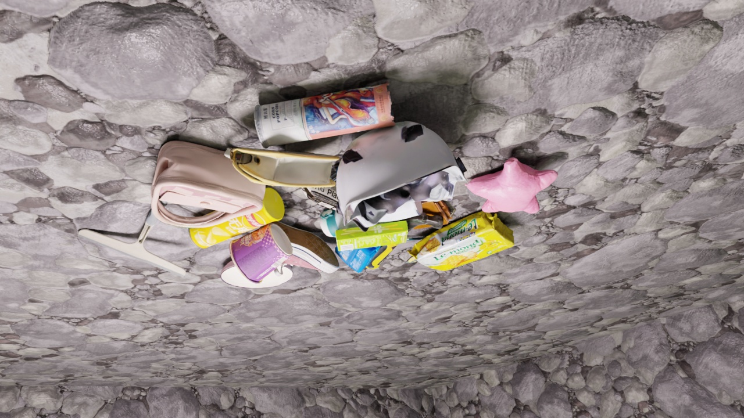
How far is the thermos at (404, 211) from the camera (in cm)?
116.9
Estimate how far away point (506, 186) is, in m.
1.086
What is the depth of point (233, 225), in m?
1.093
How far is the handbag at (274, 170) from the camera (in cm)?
92.9
